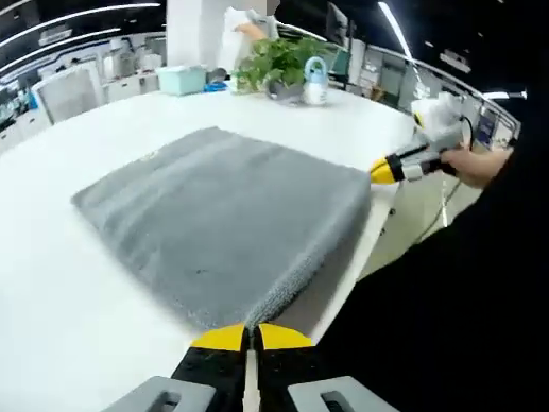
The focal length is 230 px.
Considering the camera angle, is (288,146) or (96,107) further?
(96,107)

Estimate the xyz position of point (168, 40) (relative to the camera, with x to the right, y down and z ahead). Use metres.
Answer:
(-1.790, -2.991, 2.867)

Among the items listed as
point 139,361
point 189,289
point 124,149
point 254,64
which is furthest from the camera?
point 254,64

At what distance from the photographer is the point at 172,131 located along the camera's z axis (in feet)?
1.546

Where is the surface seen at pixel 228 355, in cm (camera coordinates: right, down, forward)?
(-1.7, 5.7, 7.2)

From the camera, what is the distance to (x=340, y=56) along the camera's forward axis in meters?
1.634

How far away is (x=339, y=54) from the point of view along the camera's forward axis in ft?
5.307

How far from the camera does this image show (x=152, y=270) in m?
0.179

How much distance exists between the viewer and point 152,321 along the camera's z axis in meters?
0.145

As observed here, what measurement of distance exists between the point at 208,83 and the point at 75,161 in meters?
0.767

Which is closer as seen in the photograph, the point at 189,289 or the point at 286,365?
the point at 286,365

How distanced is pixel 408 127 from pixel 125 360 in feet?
4.288

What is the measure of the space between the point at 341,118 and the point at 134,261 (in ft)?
2.598

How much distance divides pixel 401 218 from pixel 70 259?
2.028 meters

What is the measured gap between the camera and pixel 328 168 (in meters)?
0.376

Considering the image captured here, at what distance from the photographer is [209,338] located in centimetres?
8.3

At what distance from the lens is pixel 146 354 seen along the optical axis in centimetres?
12.2

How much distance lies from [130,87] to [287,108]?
2.362 m

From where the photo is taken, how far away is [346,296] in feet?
0.634

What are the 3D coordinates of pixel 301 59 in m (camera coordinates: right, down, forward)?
(0.114, -0.581, 0.756)

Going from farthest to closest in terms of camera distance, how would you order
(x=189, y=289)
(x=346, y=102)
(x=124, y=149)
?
(x=346, y=102) > (x=124, y=149) > (x=189, y=289)

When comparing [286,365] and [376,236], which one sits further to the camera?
[376,236]

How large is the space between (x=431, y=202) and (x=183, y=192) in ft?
8.633
